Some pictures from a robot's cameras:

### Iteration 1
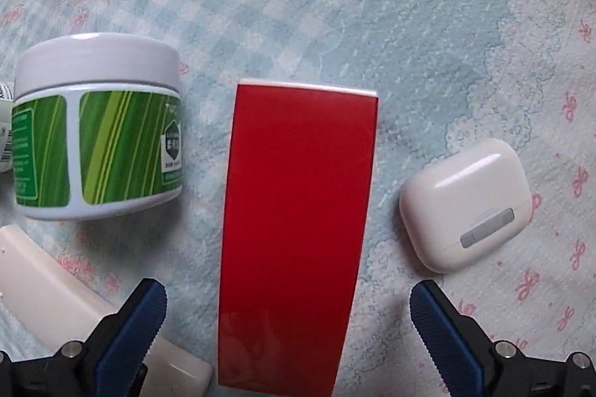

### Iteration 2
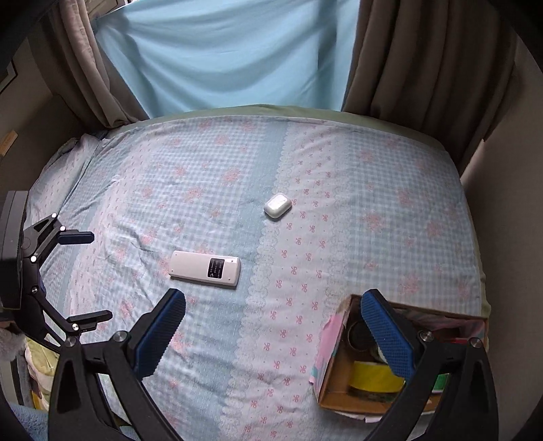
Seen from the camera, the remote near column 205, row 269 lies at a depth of 39.9cm.
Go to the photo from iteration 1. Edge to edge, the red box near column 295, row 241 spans 4.1cm.
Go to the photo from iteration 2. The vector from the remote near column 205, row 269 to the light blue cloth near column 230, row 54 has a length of 87.3cm.
